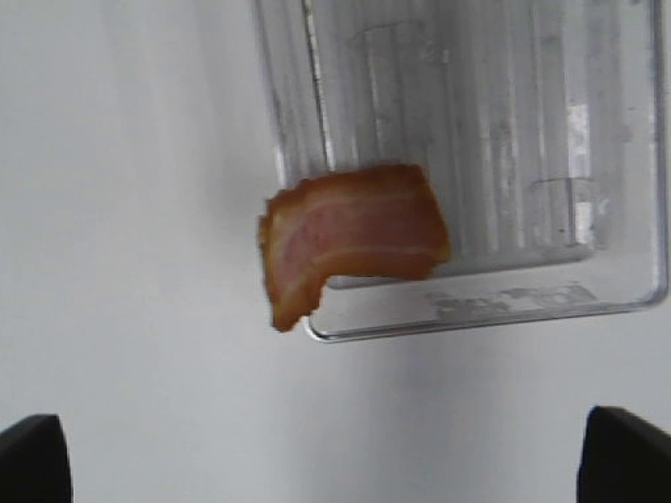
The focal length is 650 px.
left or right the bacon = right
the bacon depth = 27.4 centimeters
